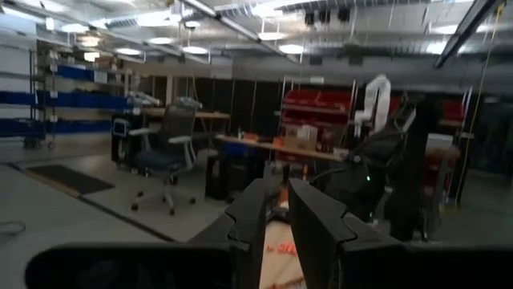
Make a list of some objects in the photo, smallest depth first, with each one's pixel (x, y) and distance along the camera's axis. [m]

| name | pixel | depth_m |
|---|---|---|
| wooden workbench | [453, 152] | 2.118 |
| gray office chair | [172, 154] | 2.879 |
| cardboard box | [297, 137] | 2.946 |
| black floor mat | [82, 184] | 3.229 |
| blue storage bin | [233, 149] | 3.581 |
| red storage bin | [300, 97] | 3.924 |
| blue storage bin | [16, 127] | 4.432 |
| blue storage bin | [27, 97] | 4.537 |
| metal shelving rack | [32, 131] | 4.568 |
| blue storage bin | [63, 99] | 4.771 |
| blue storage bin | [62, 127] | 4.843 |
| blue storage bin | [66, 71] | 4.915 |
| blue storage bin | [82, 99] | 4.929 |
| blue storage bin | [85, 126] | 5.093 |
| blue storage bin | [89, 75] | 5.134 |
| blue storage bin | [115, 103] | 5.221 |
| metal shelving rack | [127, 81] | 5.340 |

